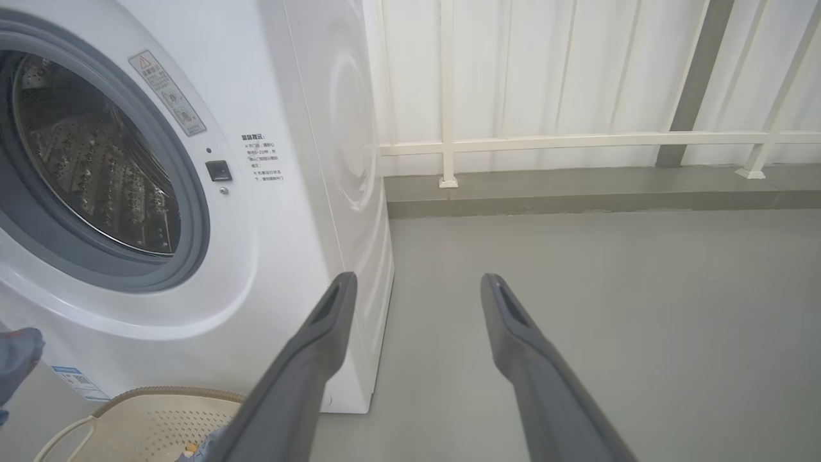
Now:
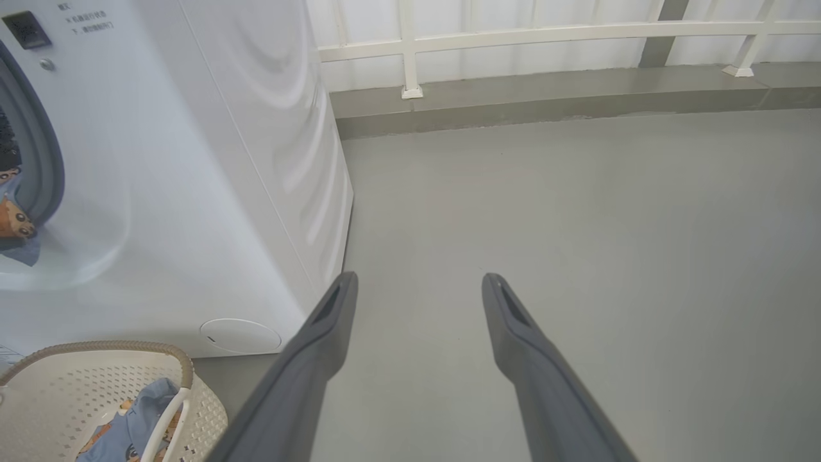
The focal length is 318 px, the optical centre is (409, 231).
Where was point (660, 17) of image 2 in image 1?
[672, 128]
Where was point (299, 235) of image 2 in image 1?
[361, 309]
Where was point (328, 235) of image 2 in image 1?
[376, 308]
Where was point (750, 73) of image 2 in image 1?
[762, 176]
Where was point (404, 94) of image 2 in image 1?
[441, 183]
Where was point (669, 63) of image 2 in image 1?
[685, 163]
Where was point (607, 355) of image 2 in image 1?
[628, 442]
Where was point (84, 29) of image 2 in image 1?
[266, 174]
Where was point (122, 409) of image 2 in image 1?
[187, 451]
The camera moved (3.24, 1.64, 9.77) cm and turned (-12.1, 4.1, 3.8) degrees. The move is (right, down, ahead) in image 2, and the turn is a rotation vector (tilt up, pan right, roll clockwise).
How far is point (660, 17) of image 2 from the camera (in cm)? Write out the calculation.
Match in image 1: (672, 128)
Lens distortion: too large to triangulate
Depth by eye ≈ 90.6 cm
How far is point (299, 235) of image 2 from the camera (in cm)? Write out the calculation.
Match in image 1: (361, 309)
Lens distortion: small
Corrected for the turn = (361, 309) rotated by (12.1, -4.1, -3.8) degrees = (342, 245)
Disparity in x = 342 − 299 = 43 px
Pixels from centre = 342 − 409 = -67 px
Depth = (focal length × move right − pixels from centre × move ahead) / disparity = (318 × 3.24 − (-67) × 9.77) / 43 = (1030.32 − (-654.59)) / 43 = 1684.91 / 43 = 39.2 cm
